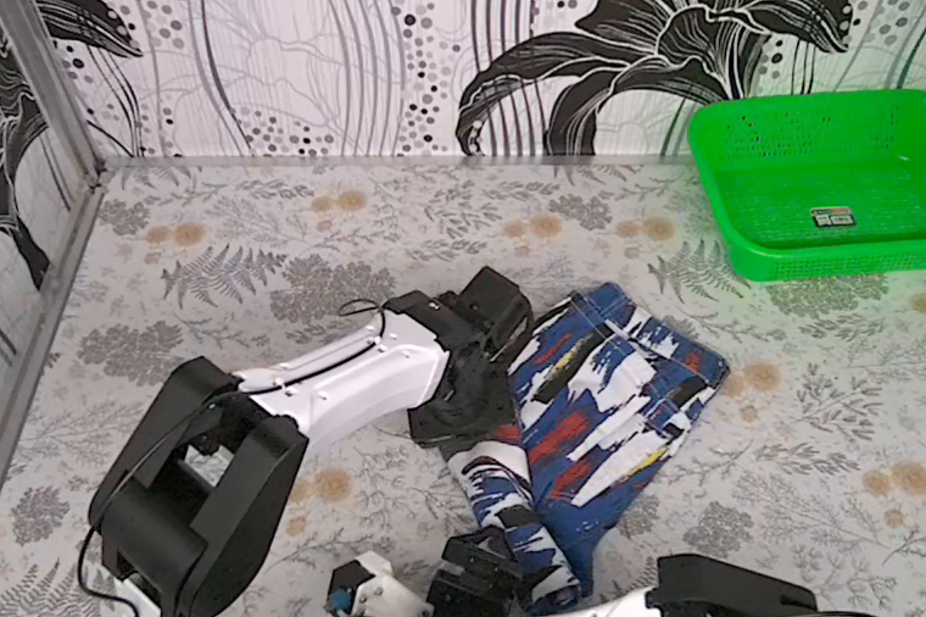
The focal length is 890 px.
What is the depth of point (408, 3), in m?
1.089
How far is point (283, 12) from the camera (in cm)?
109.5
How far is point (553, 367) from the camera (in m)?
0.987
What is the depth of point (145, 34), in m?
1.112
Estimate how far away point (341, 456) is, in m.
0.964
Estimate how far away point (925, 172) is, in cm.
120.2
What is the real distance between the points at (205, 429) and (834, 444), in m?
0.703
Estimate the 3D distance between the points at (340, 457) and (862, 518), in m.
0.546
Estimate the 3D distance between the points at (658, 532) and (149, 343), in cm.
61.6
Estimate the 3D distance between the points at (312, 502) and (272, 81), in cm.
55.5
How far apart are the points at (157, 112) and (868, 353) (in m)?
0.955
